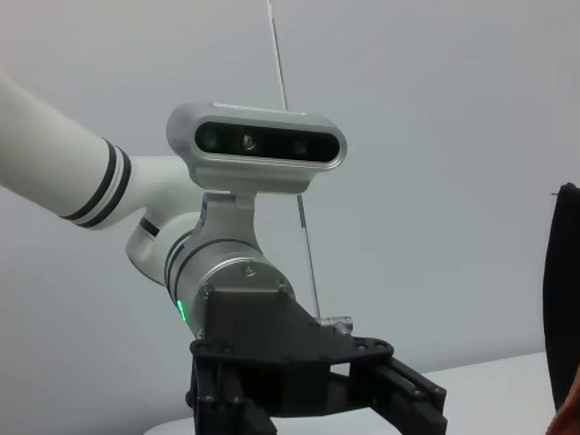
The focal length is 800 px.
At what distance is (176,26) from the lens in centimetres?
77.9

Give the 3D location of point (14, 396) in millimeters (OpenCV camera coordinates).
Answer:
(-269, 175, 790)

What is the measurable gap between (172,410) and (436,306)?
0.288 metres

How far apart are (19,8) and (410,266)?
447 mm

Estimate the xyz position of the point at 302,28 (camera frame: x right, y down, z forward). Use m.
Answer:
(0.012, -0.182, 0.792)

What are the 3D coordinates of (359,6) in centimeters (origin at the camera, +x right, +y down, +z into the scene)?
(6.8, -20.5, 79.7)

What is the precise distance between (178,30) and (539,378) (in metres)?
0.467

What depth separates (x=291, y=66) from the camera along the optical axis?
0.793m

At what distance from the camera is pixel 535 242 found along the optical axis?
835 mm

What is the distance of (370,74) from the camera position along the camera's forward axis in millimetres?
803

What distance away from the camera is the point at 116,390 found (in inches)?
31.43

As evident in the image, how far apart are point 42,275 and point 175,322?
13.5 cm

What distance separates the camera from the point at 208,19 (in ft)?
2.566

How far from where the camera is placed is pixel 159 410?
0.804 m

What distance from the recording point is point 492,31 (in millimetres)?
814

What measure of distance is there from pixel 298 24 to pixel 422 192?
20.6 centimetres

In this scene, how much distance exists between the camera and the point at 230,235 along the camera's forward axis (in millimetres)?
480

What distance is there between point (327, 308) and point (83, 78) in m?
0.324
